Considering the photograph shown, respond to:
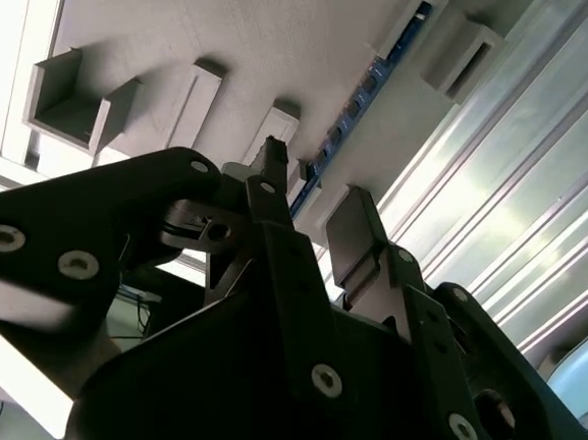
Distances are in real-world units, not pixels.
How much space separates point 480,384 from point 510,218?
0.672 ft

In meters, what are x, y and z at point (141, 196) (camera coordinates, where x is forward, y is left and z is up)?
(0.088, 0.034, 0.005)

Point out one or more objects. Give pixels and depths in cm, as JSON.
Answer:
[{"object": "grey fixture", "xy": [195, 105], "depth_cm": 21.9}]

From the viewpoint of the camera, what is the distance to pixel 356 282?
12.8 cm

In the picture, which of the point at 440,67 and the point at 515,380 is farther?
the point at 440,67

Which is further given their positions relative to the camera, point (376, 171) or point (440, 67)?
point (376, 171)

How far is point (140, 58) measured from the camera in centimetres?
21.4

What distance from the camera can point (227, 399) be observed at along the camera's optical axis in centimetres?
6.2

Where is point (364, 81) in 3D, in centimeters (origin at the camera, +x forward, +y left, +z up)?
(21.5, -3.8, 7.4)

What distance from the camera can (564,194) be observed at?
0.869ft

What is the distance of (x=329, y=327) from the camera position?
7.5cm

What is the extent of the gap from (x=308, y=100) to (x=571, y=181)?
178 mm

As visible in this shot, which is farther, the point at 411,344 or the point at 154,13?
the point at 154,13

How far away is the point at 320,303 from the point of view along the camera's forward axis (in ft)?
0.26

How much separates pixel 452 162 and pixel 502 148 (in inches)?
1.19

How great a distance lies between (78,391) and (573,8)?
0.27 meters

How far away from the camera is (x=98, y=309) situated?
0.214 feet

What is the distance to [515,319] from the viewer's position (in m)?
0.33
